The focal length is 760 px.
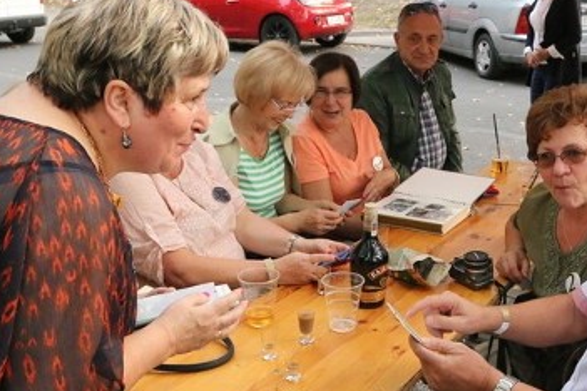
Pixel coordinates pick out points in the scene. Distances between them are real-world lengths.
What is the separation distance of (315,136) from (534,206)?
4.06 feet

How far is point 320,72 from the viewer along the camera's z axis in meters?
3.67

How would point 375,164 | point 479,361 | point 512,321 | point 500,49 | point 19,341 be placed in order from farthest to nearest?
point 500,49 → point 375,164 → point 512,321 → point 479,361 → point 19,341

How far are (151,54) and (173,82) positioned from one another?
0.06 meters

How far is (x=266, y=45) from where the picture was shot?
10.9 feet

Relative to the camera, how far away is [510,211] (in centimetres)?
341

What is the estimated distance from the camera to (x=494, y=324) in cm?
230

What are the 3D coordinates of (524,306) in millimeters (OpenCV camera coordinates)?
(729, 351, 2334)

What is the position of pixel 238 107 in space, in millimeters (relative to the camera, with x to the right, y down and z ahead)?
(-237, -382, 3405)

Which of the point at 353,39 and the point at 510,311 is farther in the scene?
the point at 353,39

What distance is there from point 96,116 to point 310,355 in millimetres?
976

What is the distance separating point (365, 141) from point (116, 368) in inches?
103

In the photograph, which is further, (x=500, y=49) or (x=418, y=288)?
(x=500, y=49)

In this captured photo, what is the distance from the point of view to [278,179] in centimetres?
354

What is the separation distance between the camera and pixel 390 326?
2.31m

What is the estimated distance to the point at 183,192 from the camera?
9.25ft

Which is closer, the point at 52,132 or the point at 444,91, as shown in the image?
the point at 52,132

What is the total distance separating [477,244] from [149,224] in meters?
1.28

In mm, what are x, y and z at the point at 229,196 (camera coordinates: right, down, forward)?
(-246, 5, 3037)

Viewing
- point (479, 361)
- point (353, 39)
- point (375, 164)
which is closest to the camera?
point (479, 361)

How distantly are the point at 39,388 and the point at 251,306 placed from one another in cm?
109

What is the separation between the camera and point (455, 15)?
38.5 feet

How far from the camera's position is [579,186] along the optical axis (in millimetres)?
2520
